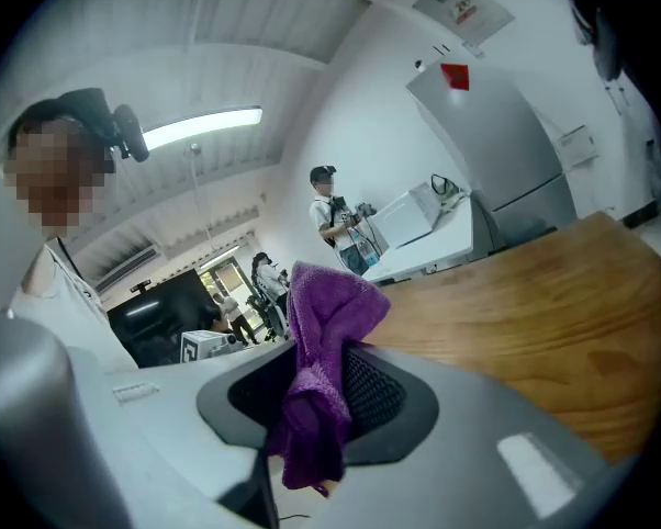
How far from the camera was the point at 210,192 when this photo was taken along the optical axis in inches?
93.52

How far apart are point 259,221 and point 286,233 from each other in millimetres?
1324

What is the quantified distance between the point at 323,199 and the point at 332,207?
146 mm

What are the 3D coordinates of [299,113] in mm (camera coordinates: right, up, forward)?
(-432, 2206, 1890)

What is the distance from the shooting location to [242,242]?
4.34 meters

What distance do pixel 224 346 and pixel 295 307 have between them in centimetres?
23.9

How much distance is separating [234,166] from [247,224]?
209.1cm

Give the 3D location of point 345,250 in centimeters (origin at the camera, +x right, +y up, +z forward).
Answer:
(14.1, 13.1, 156.6)

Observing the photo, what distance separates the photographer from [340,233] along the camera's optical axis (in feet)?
5.03

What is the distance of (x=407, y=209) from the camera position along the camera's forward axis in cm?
87.9

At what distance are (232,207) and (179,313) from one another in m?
2.68

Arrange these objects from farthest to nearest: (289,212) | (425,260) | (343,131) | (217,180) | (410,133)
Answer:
1. (289,212)
2. (217,180)
3. (343,131)
4. (410,133)
5. (425,260)

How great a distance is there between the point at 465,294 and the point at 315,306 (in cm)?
41.9

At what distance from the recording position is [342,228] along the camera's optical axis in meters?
1.51

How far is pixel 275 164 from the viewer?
2638 mm

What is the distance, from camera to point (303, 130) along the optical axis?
6.587 ft

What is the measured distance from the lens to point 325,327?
101 mm

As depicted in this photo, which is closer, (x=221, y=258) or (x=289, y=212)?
(x=289, y=212)

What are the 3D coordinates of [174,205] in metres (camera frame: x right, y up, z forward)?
(-2.536, 0.963, 1.976)

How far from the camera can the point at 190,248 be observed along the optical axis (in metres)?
3.03

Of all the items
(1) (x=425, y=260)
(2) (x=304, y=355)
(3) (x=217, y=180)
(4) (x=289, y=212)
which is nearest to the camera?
(2) (x=304, y=355)

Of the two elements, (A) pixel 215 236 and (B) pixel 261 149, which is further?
(A) pixel 215 236
